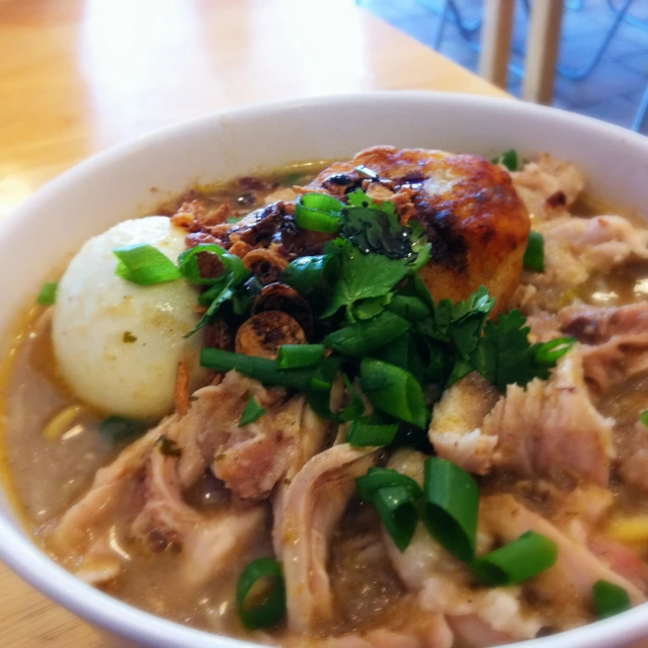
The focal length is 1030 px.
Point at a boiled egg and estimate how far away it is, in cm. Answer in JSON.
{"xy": [127, 325], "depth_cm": 24.3}
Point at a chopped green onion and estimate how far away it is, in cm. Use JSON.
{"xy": [262, 370], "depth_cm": 22.8}
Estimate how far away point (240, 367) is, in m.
0.229
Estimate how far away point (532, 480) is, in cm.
22.1
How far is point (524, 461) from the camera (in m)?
0.220
